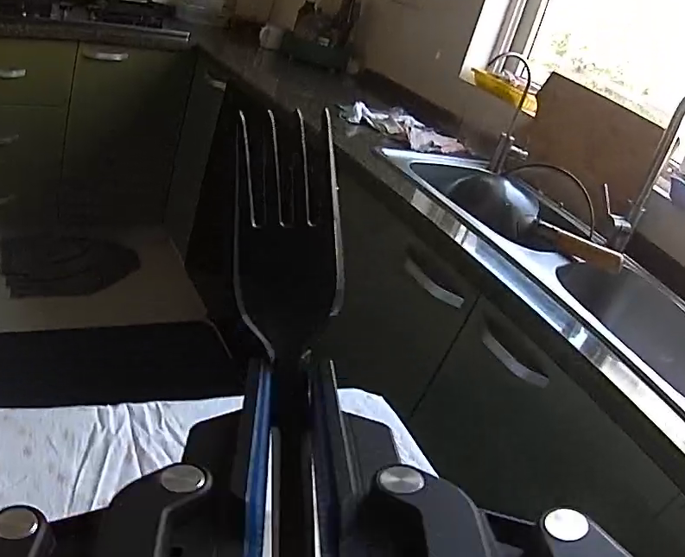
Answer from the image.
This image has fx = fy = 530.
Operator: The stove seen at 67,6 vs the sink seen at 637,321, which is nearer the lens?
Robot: the sink
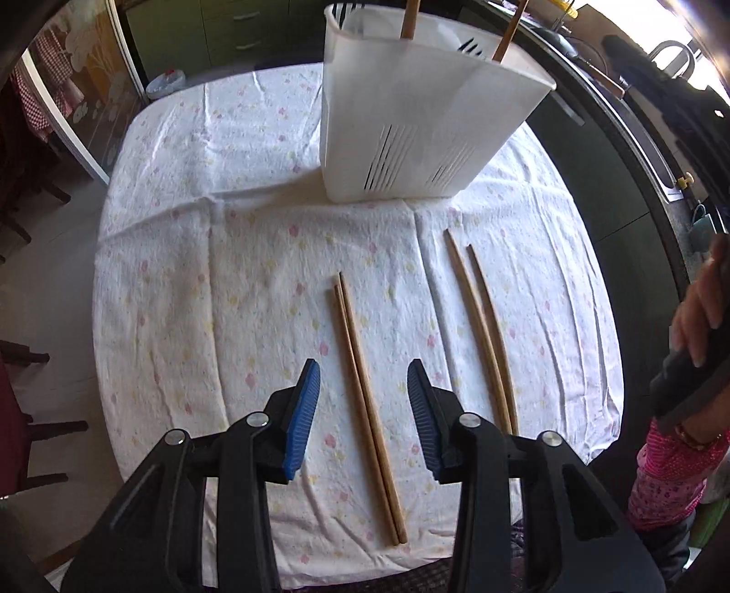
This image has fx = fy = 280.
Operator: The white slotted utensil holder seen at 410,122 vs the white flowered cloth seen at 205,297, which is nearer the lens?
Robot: the white slotted utensil holder
